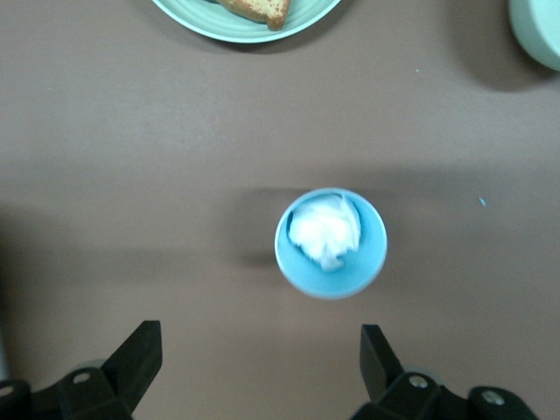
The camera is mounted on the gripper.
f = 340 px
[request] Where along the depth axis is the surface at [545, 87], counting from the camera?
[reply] The surface at [545, 87] appears at a camera distance of 292 mm.
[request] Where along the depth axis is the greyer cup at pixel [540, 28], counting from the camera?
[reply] The greyer cup at pixel [540, 28] appears at a camera distance of 233 mm.
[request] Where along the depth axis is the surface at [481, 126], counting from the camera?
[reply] The surface at [481, 126] appears at a camera distance of 298 mm.
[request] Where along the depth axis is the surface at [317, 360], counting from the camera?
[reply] The surface at [317, 360] appears at a camera distance of 342 mm.
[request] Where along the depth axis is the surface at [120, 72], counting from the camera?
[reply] The surface at [120, 72] appears at a camera distance of 288 mm.
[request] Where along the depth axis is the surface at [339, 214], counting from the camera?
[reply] The surface at [339, 214] appears at a camera distance of 263 mm.
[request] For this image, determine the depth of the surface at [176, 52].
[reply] The surface at [176, 52] is at a depth of 286 mm.
